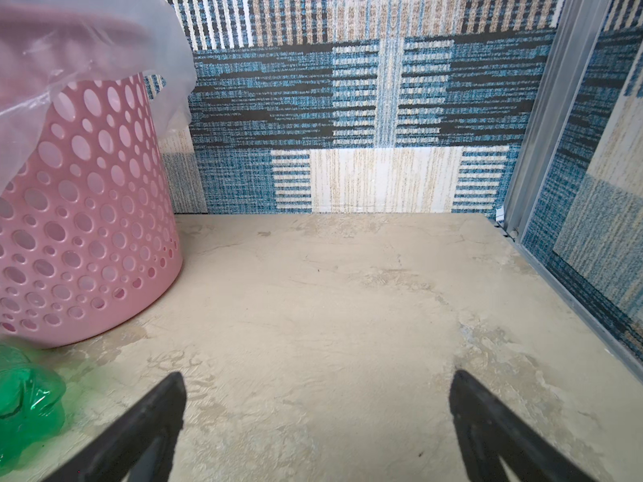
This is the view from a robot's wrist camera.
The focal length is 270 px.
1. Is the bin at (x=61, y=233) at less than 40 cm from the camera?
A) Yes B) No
A) Yes
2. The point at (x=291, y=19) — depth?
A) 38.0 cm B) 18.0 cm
A) 38.0 cm
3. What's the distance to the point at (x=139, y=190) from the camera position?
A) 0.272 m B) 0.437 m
A) 0.272 m
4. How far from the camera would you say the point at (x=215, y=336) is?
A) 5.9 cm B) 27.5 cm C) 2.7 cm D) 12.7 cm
B) 27.5 cm
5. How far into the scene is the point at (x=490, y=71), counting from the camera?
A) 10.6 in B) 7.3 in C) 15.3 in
C) 15.3 in
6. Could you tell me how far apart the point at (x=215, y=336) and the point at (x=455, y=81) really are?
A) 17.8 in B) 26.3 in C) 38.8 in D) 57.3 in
A) 17.8 in
